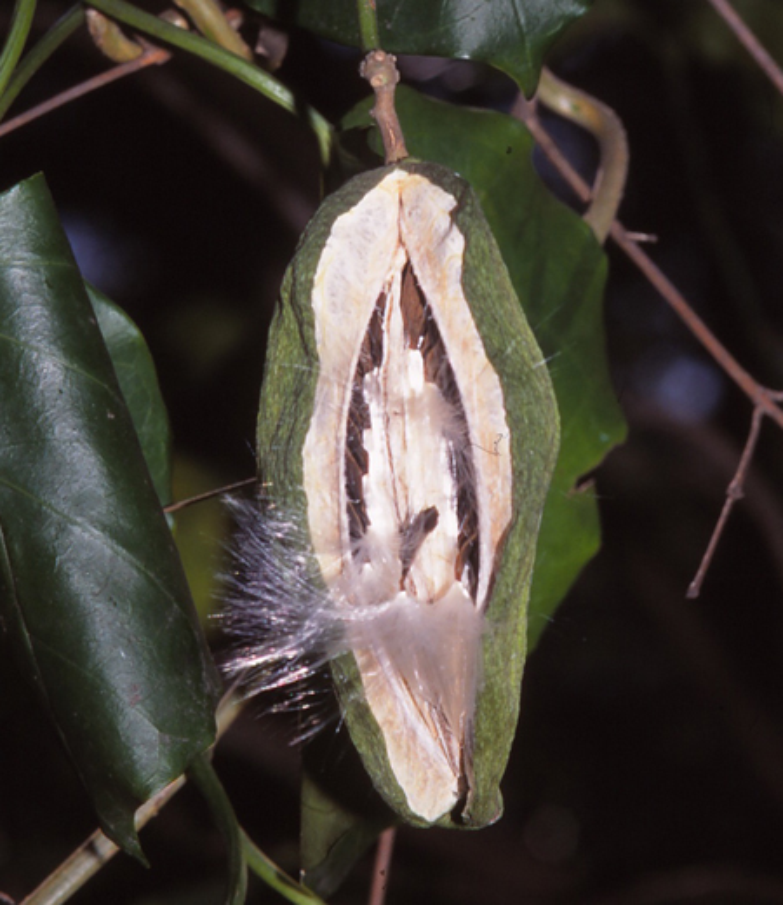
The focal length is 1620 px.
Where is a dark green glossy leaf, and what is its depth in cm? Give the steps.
Pixel: (547, 303)
Endpoints: (479, 110), (588, 559)
Span in the image = sqrt((588 - 479)^2 + (559 - 110)^2) = 462 px
Real span: about 7.2 cm
Distance from the camera = focal length * real span / span in the image = 1620 * 7.2 / 462 = 25.2 cm
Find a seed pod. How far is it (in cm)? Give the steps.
Pixel: (414, 475)
Endpoints: (388, 167), (441, 820)
Span in the image = sqrt((441 - 388)^2 + (820 - 167)^2) = 655 px
Real span: about 7.9 cm
Distance from the camera = focal length * real span / span in the image = 1620 * 7.9 / 655 = 19.5 cm
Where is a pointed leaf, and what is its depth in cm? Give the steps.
Pixel: (138, 388)
Endpoints: (94, 288), (169, 502)
Span in the image = sqrt((169 - 94)^2 + (502 - 288)^2) = 227 px
Real span: about 3.4 cm
Distance from the camera = focal length * real span / span in the image = 1620 * 3.4 / 227 = 24.3 cm
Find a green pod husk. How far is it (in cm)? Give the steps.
Pixel: (508, 444)
Endpoints: (383, 167), (472, 825)
Span in the image = sqrt((472 - 383)^2 + (825 - 167)^2) = 664 px
Real span: about 8.0 cm
Distance from the camera = focal length * real span / span in the image = 1620 * 8.0 / 664 = 19.5 cm
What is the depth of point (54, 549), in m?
0.21
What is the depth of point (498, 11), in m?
0.22
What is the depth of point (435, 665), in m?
0.20
